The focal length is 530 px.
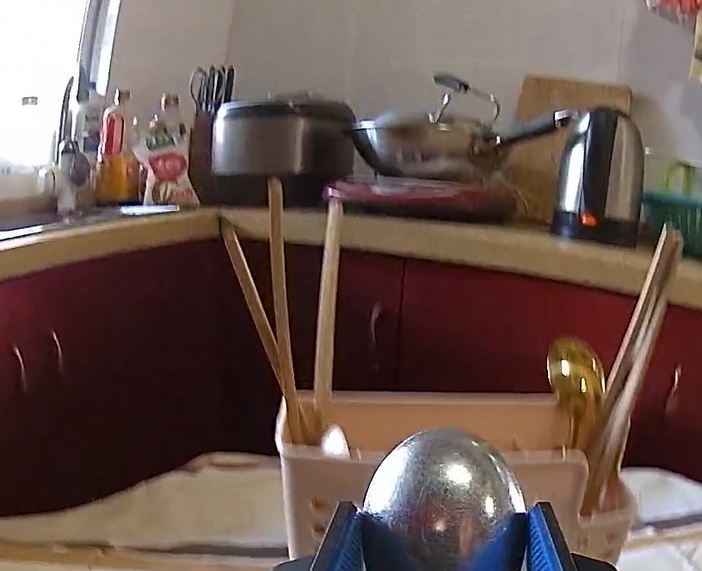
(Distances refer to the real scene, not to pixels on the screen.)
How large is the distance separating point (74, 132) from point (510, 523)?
4.331 feet

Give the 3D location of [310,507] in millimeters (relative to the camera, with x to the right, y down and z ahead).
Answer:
(-20, 95, 217)

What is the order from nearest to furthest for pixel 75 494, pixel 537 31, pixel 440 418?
pixel 440 418
pixel 75 494
pixel 537 31

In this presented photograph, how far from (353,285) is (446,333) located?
16.6 cm

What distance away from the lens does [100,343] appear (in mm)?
720

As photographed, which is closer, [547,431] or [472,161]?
[547,431]

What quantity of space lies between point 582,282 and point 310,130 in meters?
0.632

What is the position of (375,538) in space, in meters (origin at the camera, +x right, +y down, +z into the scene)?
(0.004, 0.056, 0.108)

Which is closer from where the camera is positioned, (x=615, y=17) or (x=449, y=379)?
(x=449, y=379)

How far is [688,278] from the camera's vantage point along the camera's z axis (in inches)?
22.05

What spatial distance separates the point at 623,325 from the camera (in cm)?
61.4

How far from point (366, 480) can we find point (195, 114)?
3.926ft

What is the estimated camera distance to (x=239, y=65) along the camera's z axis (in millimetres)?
1607

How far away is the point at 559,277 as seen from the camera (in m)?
0.648

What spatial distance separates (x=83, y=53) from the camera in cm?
127.7

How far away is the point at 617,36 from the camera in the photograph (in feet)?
3.448

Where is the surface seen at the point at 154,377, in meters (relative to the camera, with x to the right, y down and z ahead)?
(-0.326, 0.137, 0.821)

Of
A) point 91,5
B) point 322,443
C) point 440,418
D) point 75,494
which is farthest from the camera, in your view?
point 91,5

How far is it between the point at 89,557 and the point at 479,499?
34.4 cm

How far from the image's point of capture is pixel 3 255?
555mm

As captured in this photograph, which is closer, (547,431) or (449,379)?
(547,431)

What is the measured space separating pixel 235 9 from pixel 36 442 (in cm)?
149.4

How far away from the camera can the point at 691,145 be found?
100.1 centimetres
